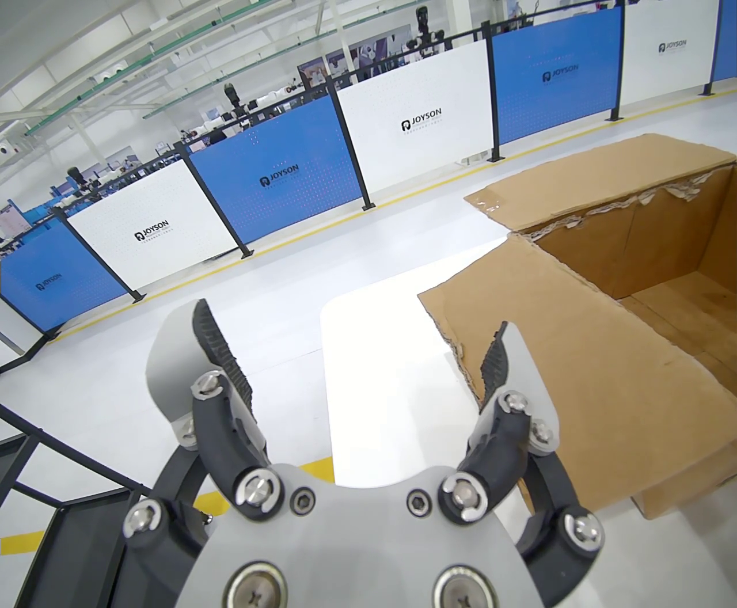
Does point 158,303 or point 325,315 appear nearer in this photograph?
point 325,315

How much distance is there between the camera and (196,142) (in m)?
2.394

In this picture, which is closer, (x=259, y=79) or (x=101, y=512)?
(x=101, y=512)

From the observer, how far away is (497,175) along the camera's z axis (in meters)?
2.458

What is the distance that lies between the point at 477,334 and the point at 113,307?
12.757ft

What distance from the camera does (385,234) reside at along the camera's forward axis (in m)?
2.261

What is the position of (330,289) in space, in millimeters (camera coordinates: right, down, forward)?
(-181, -139, 1906)

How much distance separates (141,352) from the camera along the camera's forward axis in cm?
204.5

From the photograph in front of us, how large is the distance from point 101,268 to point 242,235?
57.80 inches

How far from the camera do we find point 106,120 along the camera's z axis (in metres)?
5.682

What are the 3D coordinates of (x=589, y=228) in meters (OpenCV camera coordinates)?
(0.256, -0.090, 0.291)

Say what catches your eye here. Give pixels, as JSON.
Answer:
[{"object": "box", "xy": [577, 375]}]

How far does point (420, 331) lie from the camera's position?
1.434ft

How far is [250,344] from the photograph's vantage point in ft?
5.679

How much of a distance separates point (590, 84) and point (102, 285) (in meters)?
5.286

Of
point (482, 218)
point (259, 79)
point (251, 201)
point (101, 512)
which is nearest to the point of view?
point (101, 512)

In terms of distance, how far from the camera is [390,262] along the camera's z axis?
191.5 centimetres

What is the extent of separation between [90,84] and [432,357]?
9.589m
